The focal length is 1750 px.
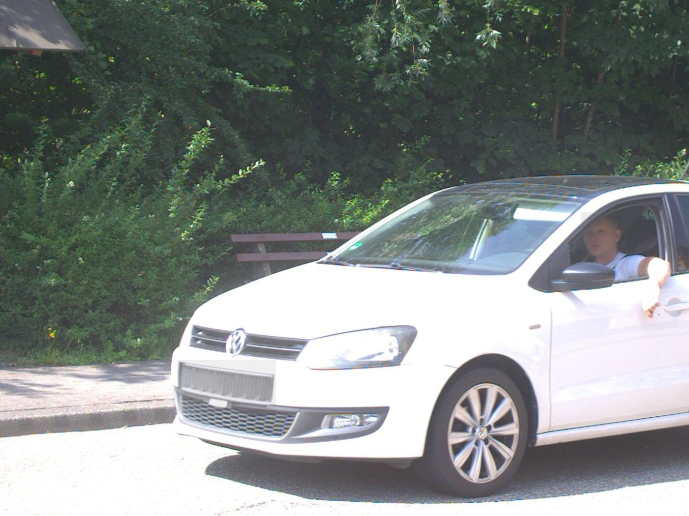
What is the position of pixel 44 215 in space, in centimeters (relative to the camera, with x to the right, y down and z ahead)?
(-198, -28, 1158)

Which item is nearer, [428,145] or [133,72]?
[133,72]

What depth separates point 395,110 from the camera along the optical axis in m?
17.9

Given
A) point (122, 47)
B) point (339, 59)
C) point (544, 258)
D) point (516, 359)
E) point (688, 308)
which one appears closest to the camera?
point (516, 359)

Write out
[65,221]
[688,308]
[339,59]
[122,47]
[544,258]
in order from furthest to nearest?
1. [339,59]
2. [122,47]
3. [65,221]
4. [544,258]
5. [688,308]

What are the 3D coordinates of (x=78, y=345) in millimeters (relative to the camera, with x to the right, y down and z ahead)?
(-1775, 584, 11700)

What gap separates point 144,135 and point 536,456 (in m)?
7.48

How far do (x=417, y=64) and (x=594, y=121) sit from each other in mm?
2224

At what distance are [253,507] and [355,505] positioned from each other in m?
0.45

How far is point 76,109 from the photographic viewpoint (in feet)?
54.6

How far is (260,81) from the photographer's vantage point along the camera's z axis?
17.2 metres

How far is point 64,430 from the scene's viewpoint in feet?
30.8

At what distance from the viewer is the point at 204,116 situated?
14718 millimetres

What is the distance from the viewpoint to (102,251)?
38.1ft

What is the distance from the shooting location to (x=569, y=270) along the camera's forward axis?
8.19 metres

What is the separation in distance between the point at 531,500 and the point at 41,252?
518 centimetres

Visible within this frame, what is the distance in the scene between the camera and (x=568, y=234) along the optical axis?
32.5 feet

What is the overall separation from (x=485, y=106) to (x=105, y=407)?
30.9 feet

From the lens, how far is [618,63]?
18017mm

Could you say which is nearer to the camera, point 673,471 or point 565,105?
point 673,471

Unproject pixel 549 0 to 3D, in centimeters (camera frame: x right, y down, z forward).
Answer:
(203, -255, 1734)

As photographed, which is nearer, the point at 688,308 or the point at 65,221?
the point at 688,308

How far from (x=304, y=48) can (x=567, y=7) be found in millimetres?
2693
